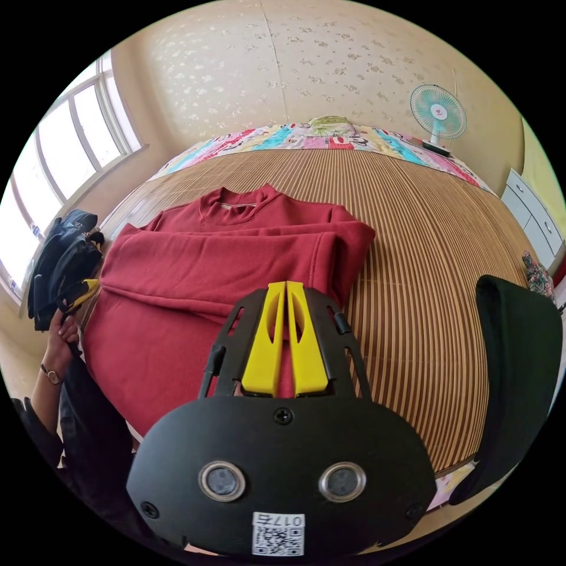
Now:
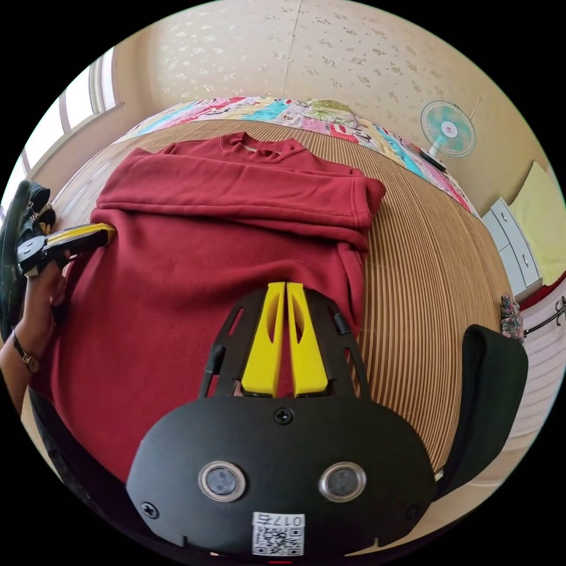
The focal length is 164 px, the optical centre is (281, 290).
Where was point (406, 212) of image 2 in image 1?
[397, 193]
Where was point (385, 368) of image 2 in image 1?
[374, 310]
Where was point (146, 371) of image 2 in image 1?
[178, 313]
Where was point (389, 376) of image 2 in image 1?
[380, 318]
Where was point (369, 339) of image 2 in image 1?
[354, 285]
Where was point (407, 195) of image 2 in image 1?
[401, 180]
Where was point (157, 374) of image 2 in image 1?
[185, 314]
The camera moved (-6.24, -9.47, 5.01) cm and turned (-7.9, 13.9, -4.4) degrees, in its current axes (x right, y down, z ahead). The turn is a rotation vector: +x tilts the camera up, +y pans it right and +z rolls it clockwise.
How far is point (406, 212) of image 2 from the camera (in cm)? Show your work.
Same point in image 1: (397, 193)
Lens distortion: too large to triangulate
Estimated depth ≈ 31.1 cm
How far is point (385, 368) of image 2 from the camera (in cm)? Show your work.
Same point in image 1: (374, 310)
Lens distortion: too large to triangulate
Estimated depth ≈ 17.1 cm
